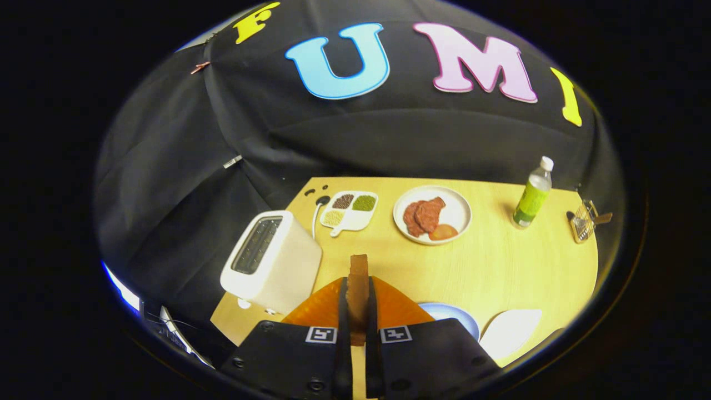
What depth would a depth sensor at the camera report for the tabletop seen at (500, 261)? I need it in meters.
0.306
Tell me the distance from the viewpoint to the spot at (330, 219). I need it in meters.
0.516
The white toaster seen at (272, 261) — depth? I need it in meters.
0.259
How far away from the viewer does the blue plate seen at (452, 314) sit? I need it in meters.
0.246
Work out whether the spot at (372, 336) or the spot at (288, 103) is the more distant one.
spot at (288, 103)
What's the camera depth reading for the spot at (312, 130)? I need it in meters.
0.611
Compute the depth of the spot at (352, 235) in camera coordinates. I need it in meters.
0.474
